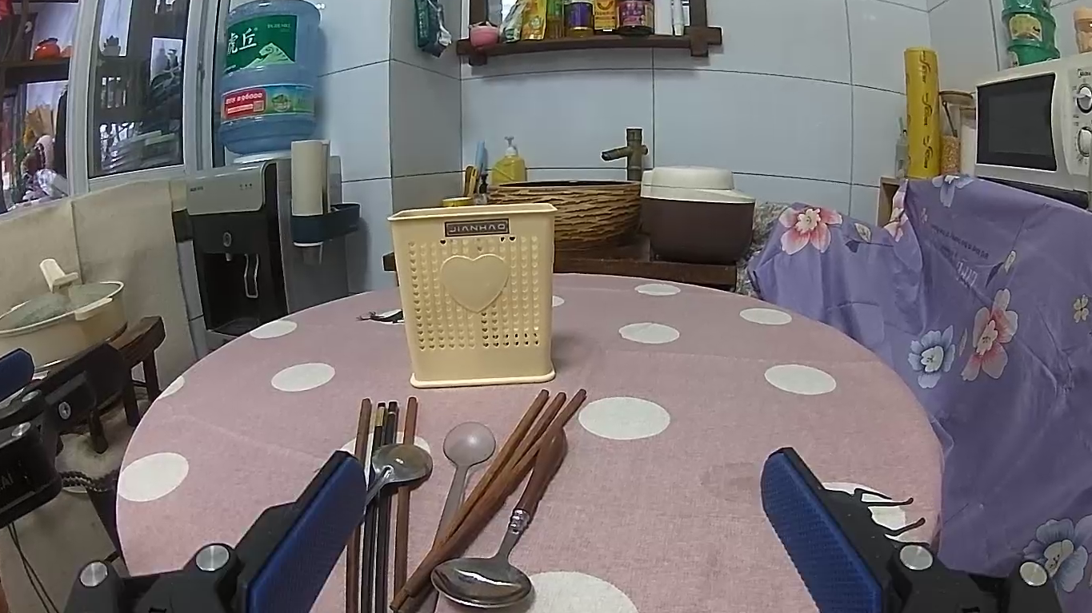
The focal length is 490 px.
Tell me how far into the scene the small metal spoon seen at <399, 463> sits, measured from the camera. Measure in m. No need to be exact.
around 0.30 m
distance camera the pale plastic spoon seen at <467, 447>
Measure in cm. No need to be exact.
around 32 cm
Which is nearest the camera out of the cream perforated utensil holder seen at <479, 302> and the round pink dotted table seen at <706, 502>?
the round pink dotted table
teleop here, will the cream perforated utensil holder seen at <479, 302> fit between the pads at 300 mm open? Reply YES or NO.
YES
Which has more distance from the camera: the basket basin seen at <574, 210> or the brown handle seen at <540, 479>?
the basket basin
